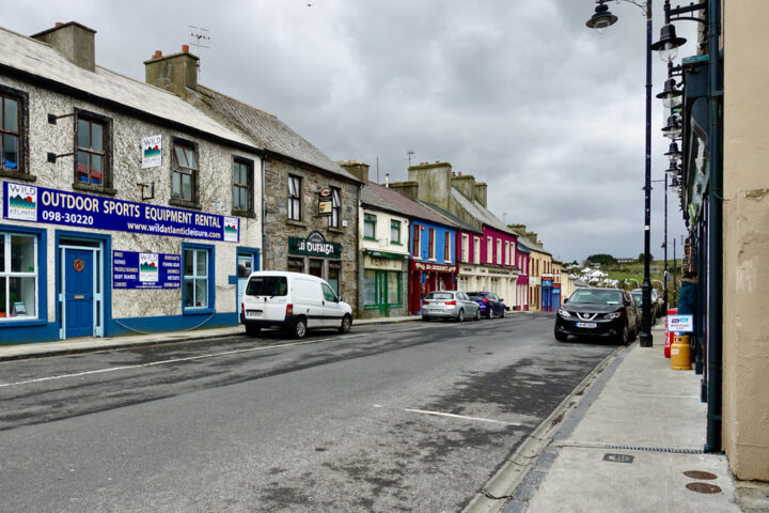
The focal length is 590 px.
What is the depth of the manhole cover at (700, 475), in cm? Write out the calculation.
Opposite edges: (683, 473), (717, 477)
Real size ~ 26.4 cm
Size in pixels = sqrt((717 - 683)**2 + (477 - 473)**2) = 34 px
Distance from the camera = focal length * real size / size in pixels = 590 * 26.4 / 34 = 458.1 cm
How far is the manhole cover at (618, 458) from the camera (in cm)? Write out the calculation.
Opposite edges: (603, 456), (633, 459)
Real size ~ 26.4 cm
Size in pixels = sqrt((633 - 603)**2 + (459 - 456)**2) = 30 px
Distance from the camera = focal length * real size / size in pixels = 590 * 26.4 / 30 = 519.2 cm
